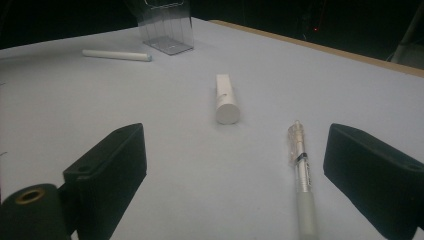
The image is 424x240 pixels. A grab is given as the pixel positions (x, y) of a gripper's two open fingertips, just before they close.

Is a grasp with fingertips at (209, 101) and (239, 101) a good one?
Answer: Yes

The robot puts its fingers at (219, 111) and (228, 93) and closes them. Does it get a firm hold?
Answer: No

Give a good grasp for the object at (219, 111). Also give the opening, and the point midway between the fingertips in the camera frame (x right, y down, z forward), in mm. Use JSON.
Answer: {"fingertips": [[207, 100], [240, 98]], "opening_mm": 42, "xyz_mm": [15, -26, 272]}

